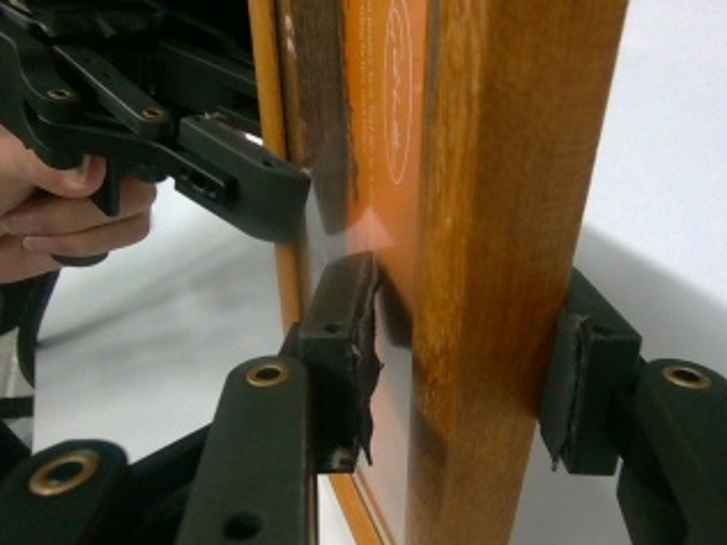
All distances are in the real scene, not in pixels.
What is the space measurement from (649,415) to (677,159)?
0.733 feet

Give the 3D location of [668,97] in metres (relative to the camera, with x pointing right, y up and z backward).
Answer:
(0.173, 0.099, -0.270)

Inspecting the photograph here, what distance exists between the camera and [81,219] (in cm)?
20.3

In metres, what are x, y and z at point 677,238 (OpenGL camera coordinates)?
(0.135, 0.015, -0.205)

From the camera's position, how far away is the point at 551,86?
0.060m

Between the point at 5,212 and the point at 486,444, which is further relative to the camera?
the point at 5,212

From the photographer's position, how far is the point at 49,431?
0.277 metres

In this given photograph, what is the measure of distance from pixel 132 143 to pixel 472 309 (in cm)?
11.2

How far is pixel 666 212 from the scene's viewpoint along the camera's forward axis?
0.216m

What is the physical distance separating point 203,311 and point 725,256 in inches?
10.35

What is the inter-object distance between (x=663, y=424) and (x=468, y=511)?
1.79 inches

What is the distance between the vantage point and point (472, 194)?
6.4 centimetres

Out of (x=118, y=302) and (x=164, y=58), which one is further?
(x=118, y=302)

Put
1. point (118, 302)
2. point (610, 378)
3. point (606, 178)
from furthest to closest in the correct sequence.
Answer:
point (118, 302), point (606, 178), point (610, 378)

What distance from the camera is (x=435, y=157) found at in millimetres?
65

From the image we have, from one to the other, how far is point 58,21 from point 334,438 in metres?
0.161

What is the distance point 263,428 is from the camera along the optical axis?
0.058 metres

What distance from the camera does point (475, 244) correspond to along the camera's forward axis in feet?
0.219

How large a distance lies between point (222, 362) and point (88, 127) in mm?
150

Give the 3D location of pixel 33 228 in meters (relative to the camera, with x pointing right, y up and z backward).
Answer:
(-0.129, 0.017, -0.204)

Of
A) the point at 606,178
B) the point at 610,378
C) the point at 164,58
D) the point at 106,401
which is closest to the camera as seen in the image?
the point at 610,378

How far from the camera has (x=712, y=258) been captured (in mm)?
192

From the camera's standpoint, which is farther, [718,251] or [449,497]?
[718,251]
